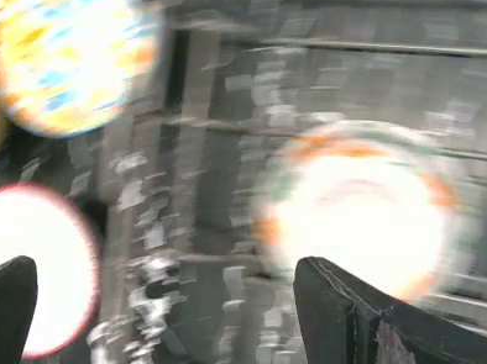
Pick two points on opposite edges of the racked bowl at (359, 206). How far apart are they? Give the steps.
True span ≈ 13.4 cm
Edges: (255, 187), (478, 225)
Span in pixels = sqrt((478 - 255)^2 + (225 - 187)^2) = 226 px
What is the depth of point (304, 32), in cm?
30.7
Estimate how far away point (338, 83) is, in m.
0.302
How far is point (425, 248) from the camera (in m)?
0.235
